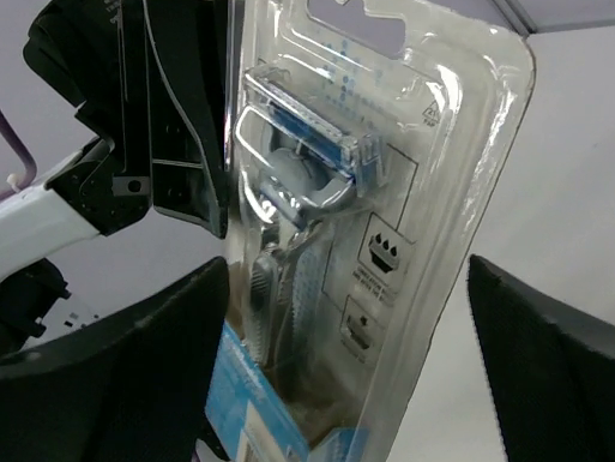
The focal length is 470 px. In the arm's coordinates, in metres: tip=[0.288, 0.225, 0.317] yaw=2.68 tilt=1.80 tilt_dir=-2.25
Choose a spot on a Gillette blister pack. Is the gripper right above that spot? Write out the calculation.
Gillette blister pack: at (369, 149)
Going straight down, the gripper lands at: (346, 267)
Gap right in the picture ≈ 0.033 m
Gap up in the picture ≈ -0.004 m
Picture right, in the arm's axes = (cos(yaw), sin(yaw)) = (cos(2.68), sin(2.68)) = (-0.895, 0.445)
Picture up, in the arm's axes = (-sin(yaw), cos(yaw)) = (-0.445, -0.895)
Move = gap right × picture right + gap up × picture up = 0.033 × (-0.895, 0.445) + (-0.004) × (-0.445, -0.895) = (-0.028, 0.018) m
Target = tip + move = (0.288, 0.225) + (-0.028, 0.018) = (0.260, 0.243) m
Length of the move = √((-0.028)² + 0.018²) = 0.033 m
Lined up (within 0.02 m)? 0.033 ≥ 0.02, so no
